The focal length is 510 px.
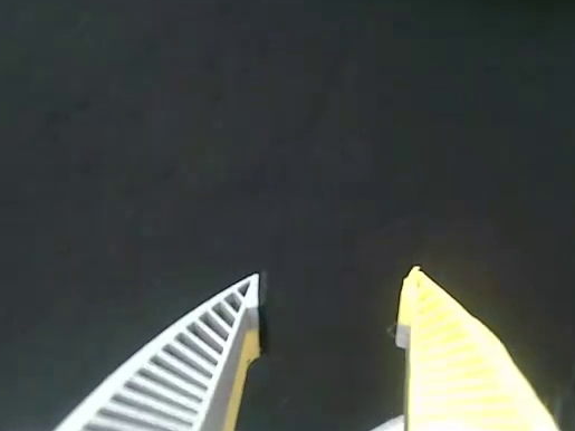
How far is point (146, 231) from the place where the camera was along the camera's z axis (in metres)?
0.237

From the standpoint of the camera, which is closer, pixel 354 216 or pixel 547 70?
pixel 354 216

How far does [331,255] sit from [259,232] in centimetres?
3.6

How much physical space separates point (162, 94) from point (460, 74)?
0.169 meters

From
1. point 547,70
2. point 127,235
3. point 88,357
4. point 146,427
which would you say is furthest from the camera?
point 547,70

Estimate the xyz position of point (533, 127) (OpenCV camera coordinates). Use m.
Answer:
(0.138, -0.049, 0.285)

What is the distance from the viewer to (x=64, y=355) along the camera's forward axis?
0.702 feet

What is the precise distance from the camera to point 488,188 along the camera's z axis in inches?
10.52

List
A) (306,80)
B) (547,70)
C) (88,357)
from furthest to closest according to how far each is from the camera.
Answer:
(547,70), (306,80), (88,357)

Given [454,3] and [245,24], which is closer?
[245,24]

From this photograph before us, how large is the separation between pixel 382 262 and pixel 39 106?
186mm

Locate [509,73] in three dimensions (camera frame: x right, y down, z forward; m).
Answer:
(0.130, -0.084, 0.298)

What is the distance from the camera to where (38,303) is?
0.221 meters

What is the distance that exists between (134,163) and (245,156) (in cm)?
5.4

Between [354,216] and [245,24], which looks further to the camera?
[245,24]

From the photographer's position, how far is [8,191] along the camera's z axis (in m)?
0.237

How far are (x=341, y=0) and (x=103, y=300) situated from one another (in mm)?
216

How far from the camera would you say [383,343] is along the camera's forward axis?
231 mm

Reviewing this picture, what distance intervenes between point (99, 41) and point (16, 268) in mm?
127

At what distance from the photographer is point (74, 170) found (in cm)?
24.5

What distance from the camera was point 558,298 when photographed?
24.9cm

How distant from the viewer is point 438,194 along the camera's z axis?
26.2 cm

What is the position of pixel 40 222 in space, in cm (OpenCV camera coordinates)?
(-11.2, 0.3, 23.4)
